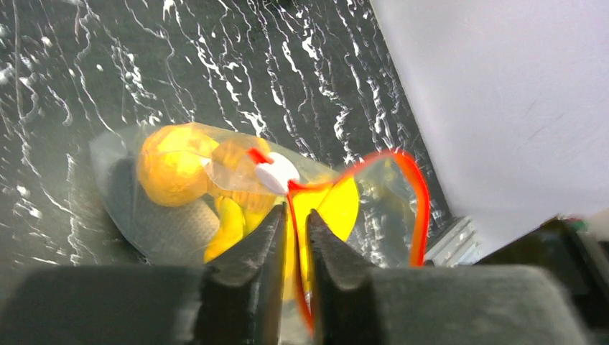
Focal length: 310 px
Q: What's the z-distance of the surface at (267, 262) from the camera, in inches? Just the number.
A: 3.3
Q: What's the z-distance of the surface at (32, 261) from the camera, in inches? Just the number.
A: 10.6
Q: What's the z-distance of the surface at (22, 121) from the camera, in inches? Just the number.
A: 11.2
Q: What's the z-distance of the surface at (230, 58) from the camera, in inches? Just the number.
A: 17.1
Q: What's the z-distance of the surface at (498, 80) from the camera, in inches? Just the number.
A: 23.2
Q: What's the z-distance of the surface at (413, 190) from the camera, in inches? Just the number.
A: 24.6
